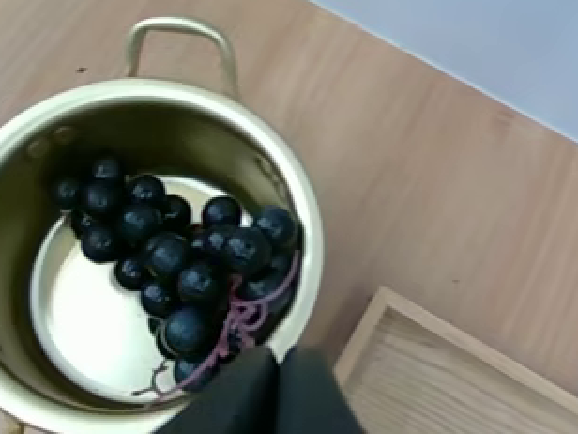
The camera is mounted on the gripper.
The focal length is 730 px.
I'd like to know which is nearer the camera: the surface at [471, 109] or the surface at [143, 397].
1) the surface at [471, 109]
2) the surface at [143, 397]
2

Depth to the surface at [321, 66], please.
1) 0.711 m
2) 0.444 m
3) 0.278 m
2

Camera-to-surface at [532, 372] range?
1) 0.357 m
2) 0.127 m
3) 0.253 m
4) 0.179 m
1

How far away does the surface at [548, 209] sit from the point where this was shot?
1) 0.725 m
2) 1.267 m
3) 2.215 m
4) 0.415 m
4

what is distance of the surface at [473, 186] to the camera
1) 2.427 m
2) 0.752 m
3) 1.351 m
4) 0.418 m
4

